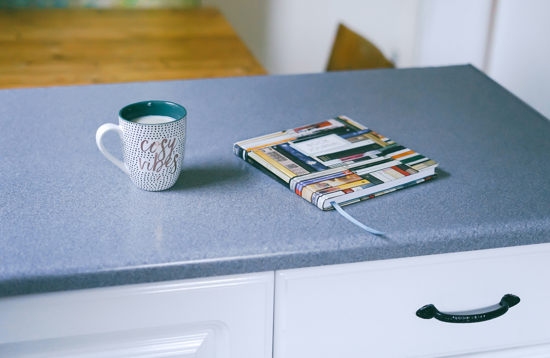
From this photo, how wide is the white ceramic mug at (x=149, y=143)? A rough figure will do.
Around 10 centimetres, I'd say.
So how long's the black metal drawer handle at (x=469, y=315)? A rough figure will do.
I'd put the black metal drawer handle at (x=469, y=315) at 12 centimetres.
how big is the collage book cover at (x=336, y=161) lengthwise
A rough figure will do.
Probably 25 centimetres.
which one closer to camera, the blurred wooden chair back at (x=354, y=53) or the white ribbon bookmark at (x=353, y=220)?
I'd say the white ribbon bookmark.
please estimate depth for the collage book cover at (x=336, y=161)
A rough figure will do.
It's roughly 93 centimetres from the lens.
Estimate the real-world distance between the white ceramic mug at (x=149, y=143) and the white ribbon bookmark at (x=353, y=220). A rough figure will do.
About 24 centimetres.
